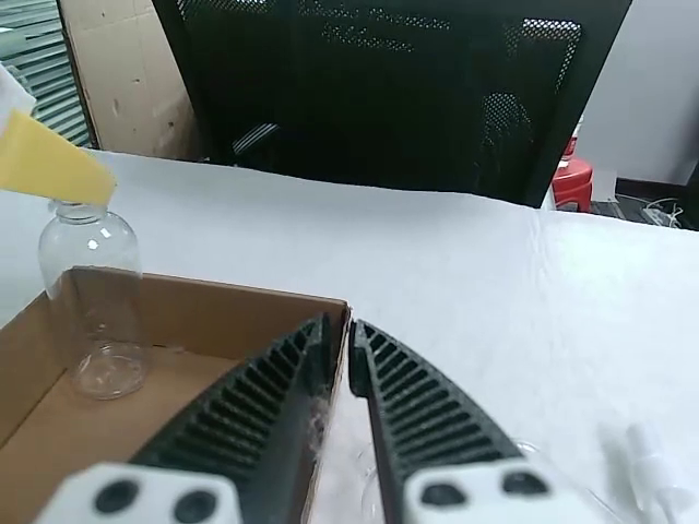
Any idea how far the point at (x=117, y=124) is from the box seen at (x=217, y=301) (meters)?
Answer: Around 1.28 m.
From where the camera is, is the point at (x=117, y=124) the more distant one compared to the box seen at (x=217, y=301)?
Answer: Yes
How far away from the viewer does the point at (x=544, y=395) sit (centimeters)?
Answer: Maybe 28 cm.
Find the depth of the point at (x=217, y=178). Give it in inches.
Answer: Its depth is about 18 in.
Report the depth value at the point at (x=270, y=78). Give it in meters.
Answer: It's about 0.58 m away.
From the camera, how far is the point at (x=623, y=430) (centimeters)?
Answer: Approximately 27 cm.
